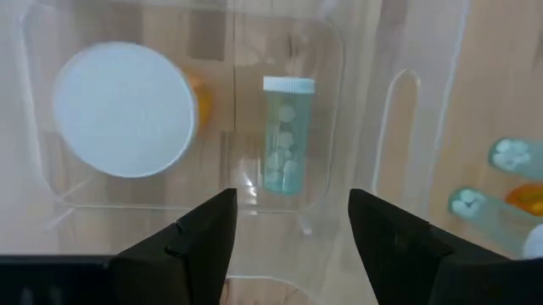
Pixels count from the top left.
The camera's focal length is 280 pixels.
<question>Judging from the image, how far is the green bottle seen at (283, 134) from the point at (287, 202)? Use inches. Round it.</question>
<answer>2in</answer>
<question>The point at (465, 237) or the green bottle seen at (283, 134), farther from camera?</question>
<answer>the point at (465, 237)</answer>
<question>For this image, determine the depth of the point at (287, 202). Use inches. Round it.</question>
<answer>7in</answer>
<question>How far away does the point at (292, 137) sit from the point where this was shot? Use inches. Round it.</question>
<answer>7in</answer>
<question>Which is closest to the camera between the point at (336, 192) and the point at (301, 47)?</question>
<answer>the point at (301, 47)</answer>
<question>Is the point at (36, 224) less than 10in away from where the picture was taken?</question>
<answer>yes</answer>
